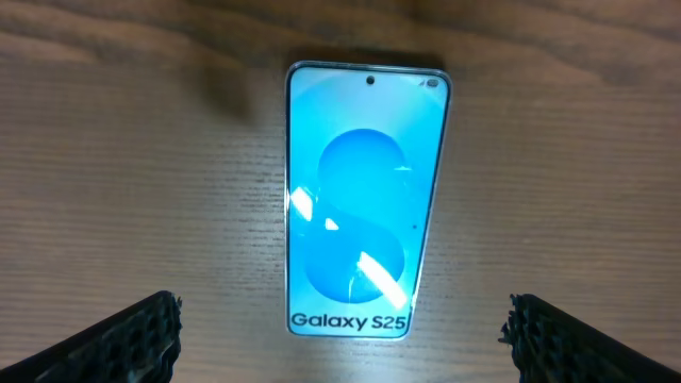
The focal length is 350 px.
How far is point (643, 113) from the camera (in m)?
0.16
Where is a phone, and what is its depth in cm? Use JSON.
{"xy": [367, 110], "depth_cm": 14.6}
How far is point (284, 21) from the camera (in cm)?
14.0
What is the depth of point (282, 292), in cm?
19.1
